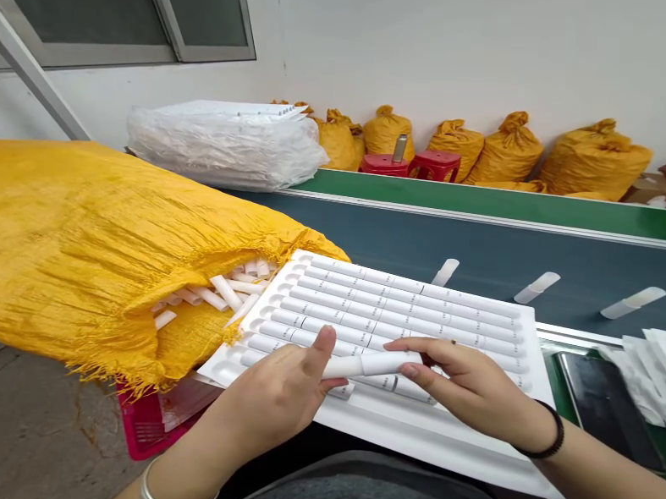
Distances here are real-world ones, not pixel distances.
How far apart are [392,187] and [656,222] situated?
139.3 cm

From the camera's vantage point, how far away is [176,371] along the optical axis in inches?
13.64

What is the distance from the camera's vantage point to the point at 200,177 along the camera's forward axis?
0.821 m

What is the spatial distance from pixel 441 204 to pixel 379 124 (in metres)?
1.549

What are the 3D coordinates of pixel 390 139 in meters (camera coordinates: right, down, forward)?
(0.432, -1.088, 2.071)

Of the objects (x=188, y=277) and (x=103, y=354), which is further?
(x=188, y=277)

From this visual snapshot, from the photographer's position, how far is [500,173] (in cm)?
223.0

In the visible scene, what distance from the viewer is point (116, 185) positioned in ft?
1.808

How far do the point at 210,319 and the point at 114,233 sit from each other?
28.9 cm

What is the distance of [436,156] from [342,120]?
953 mm

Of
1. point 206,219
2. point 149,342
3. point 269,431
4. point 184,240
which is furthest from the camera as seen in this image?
point 206,219

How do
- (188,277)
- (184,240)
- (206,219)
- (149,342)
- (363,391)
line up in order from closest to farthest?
(363,391) < (149,342) < (188,277) < (184,240) < (206,219)

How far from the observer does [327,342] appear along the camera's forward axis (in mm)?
189

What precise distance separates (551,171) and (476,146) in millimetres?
703

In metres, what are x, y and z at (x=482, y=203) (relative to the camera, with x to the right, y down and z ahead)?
(0.473, -0.190, 0.855)

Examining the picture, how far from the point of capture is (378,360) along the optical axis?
0.733 ft

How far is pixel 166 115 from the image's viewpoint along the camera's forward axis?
735 mm

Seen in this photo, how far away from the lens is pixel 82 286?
0.426 m

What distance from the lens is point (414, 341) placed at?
230 mm

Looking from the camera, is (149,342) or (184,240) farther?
(184,240)

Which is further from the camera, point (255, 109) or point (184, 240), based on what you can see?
point (255, 109)

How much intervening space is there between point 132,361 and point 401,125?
2.381 m

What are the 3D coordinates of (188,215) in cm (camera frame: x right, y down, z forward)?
(-29.9, -9.2, 55.7)
